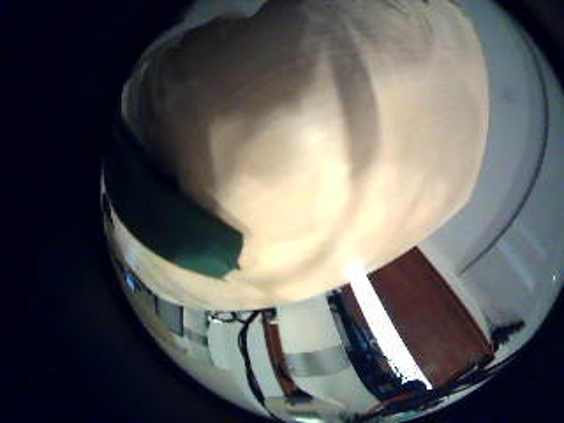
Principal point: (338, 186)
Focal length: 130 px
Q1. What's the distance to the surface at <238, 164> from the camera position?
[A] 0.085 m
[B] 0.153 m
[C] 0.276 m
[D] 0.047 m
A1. D

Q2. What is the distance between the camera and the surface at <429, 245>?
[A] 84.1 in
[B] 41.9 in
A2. B

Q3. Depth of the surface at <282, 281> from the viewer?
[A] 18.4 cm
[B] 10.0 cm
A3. B

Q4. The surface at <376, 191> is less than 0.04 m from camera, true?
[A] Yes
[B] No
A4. B

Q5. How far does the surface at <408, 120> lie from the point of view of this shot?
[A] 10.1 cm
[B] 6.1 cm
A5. B

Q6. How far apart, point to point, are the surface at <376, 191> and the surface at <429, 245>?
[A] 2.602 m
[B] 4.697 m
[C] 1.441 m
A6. C

